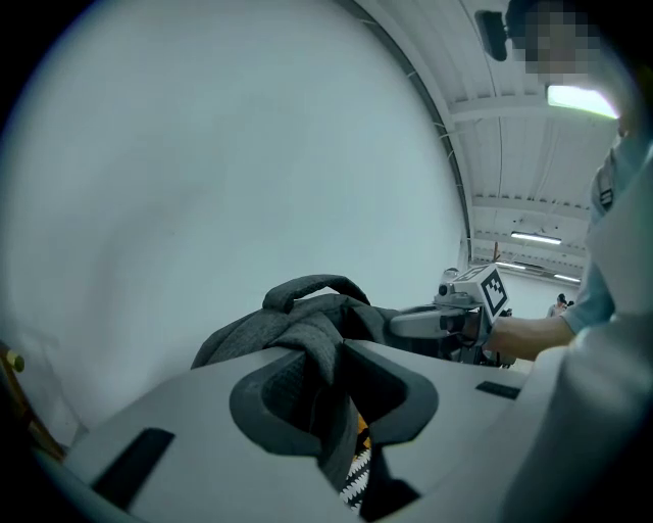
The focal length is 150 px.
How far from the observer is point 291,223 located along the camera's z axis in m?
0.40

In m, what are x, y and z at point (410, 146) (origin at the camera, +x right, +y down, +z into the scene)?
(0.535, -0.754, 0.791)

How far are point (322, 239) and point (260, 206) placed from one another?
208 mm

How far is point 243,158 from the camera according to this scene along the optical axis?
11.55 inches

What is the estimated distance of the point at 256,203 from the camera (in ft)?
1.10

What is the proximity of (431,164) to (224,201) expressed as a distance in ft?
4.77

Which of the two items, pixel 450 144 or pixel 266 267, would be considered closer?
pixel 266 267

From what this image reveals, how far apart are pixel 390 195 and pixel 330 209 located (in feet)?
1.32

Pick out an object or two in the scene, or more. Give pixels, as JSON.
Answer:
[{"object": "grey cloth", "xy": [316, 358]}, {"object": "carry handle", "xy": [306, 290]}]

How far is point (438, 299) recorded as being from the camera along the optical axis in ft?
0.72

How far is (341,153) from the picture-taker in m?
0.47

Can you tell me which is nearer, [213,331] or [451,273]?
[213,331]

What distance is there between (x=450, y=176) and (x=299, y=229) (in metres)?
2.08

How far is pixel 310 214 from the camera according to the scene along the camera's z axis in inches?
17.18

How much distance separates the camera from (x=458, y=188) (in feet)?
5.70

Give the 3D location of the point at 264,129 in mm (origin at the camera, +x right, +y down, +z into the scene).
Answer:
(-162, -341, 305)

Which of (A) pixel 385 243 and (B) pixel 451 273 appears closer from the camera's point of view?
(A) pixel 385 243

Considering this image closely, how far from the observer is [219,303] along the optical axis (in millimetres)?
313
